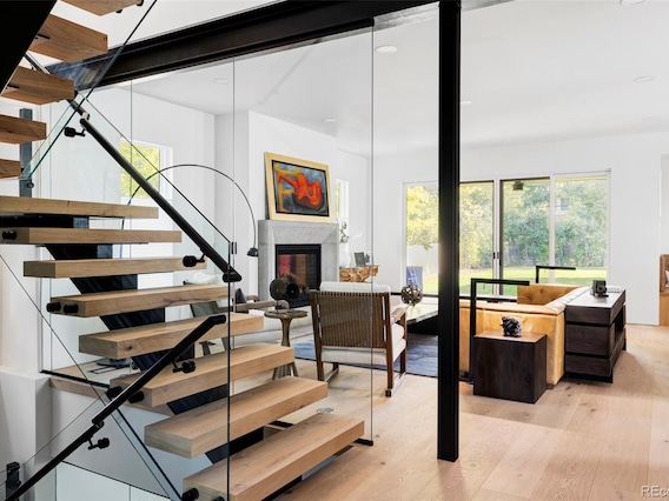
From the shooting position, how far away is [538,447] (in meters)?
3.00

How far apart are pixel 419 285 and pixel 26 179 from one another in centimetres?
692

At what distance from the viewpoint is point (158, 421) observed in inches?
101

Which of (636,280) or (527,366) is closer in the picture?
(527,366)

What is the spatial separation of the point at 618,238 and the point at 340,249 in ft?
19.3

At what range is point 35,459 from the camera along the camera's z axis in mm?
3502

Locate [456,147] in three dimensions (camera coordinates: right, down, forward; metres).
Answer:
(0.67, -0.57, 2.84)

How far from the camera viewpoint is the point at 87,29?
107 inches

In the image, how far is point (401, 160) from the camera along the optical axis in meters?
9.24

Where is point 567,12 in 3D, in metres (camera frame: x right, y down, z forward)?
(1.55, -1.58, 3.42)

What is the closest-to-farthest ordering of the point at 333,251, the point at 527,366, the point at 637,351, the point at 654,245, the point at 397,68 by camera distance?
the point at 333,251 → the point at 527,366 → the point at 397,68 → the point at 637,351 → the point at 654,245

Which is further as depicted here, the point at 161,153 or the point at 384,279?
the point at 384,279

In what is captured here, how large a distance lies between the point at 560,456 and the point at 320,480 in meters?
1.34

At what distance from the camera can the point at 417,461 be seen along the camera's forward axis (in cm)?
285

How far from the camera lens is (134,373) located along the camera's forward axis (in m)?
2.67

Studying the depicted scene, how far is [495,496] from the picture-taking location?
7.95 feet

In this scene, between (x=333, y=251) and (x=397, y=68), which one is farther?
(x=397, y=68)

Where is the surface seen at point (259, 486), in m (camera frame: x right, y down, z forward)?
(-0.34, 1.07, 2.35)

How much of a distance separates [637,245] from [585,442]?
5.26 metres

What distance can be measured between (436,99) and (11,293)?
451 centimetres

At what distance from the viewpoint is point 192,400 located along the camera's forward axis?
2.90 meters

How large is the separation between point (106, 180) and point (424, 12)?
2.04m

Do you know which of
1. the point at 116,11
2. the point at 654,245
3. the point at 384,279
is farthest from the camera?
the point at 384,279
